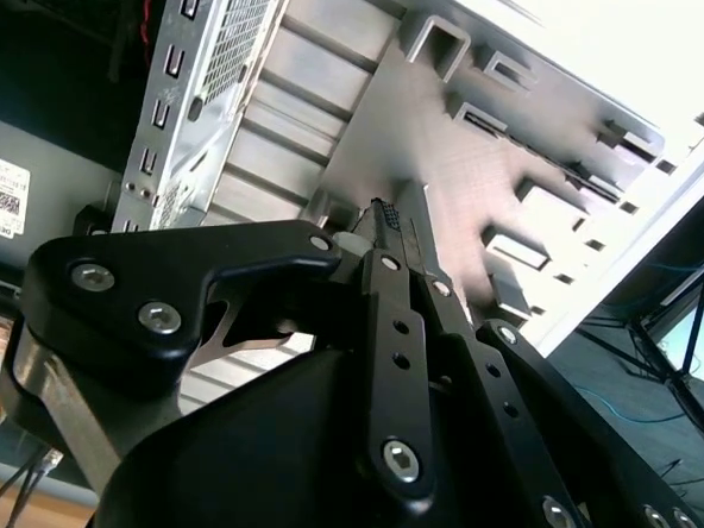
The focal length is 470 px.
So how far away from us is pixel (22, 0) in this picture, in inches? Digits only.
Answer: 12.1
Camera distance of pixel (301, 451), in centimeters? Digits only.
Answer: 6.9
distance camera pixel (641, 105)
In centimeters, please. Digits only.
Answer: 33.6
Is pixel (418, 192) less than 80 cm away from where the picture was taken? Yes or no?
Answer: Yes
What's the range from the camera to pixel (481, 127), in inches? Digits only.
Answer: 12.6
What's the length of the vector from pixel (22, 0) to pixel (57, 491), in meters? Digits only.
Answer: 0.921
